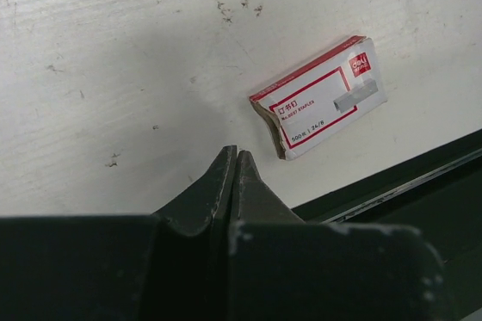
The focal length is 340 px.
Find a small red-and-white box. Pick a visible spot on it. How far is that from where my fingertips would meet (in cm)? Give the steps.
Where the fingertips would meet: pixel (237, 157), depth ≈ 14.9 cm
Small red-and-white box: pixel (308, 105), depth ≈ 17.1 cm
Ahead = object depth - fingertip depth = 17.1 - 14.9 = 2.2 cm
Right of the fingertips ≈ 3.5 cm
Down from the fingertips ≈ -2.4 cm
Distance = √(ahead² + right² + down²) = √(2.2² + 3.5² + (-2.4)²) = 4.8 cm
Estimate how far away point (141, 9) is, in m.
0.147
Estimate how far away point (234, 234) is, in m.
0.033
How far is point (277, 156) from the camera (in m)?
0.186
